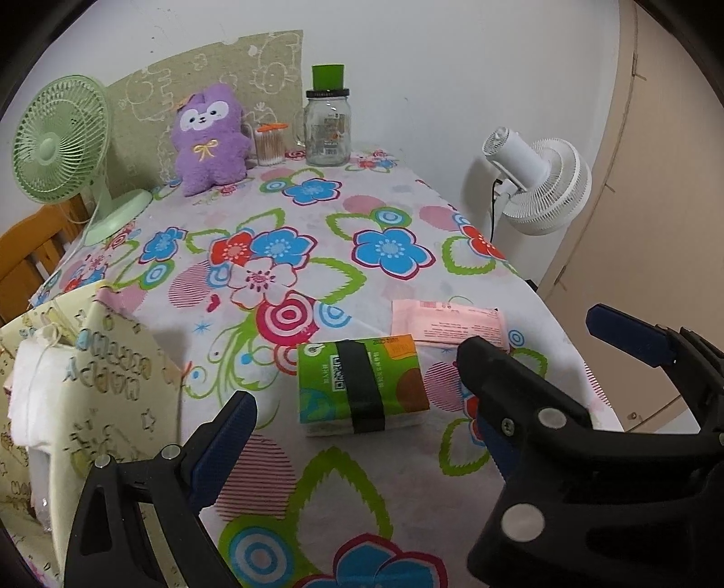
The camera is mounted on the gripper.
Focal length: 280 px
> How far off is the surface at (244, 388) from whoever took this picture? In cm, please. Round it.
17 cm
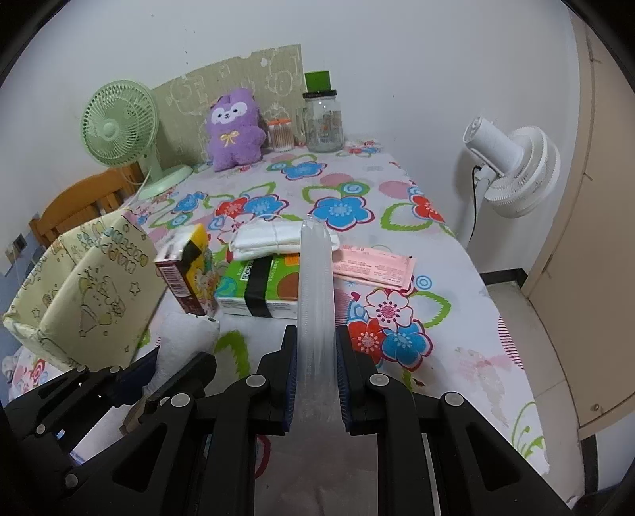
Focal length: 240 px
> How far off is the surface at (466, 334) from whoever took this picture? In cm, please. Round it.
16 cm
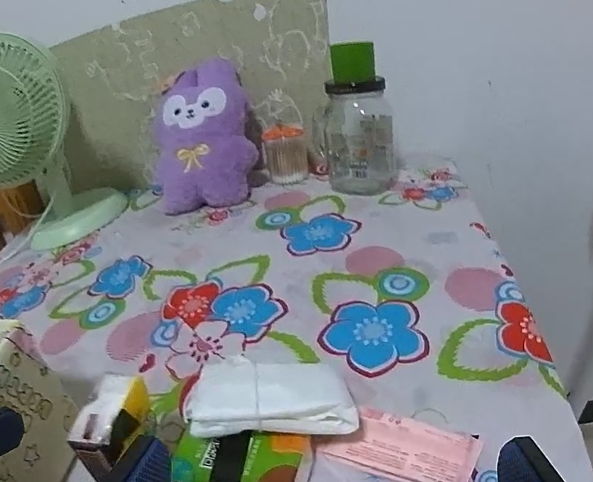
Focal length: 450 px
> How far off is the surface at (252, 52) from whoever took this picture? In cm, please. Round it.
62 cm
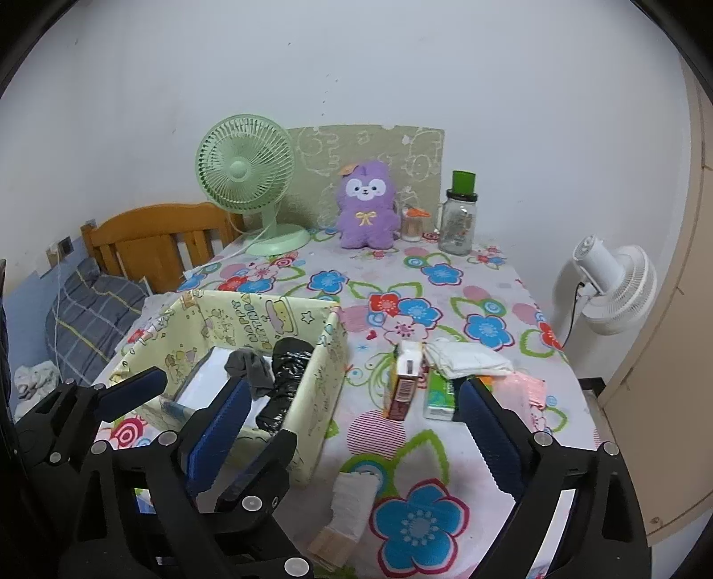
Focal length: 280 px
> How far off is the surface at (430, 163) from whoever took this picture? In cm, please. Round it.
60 cm
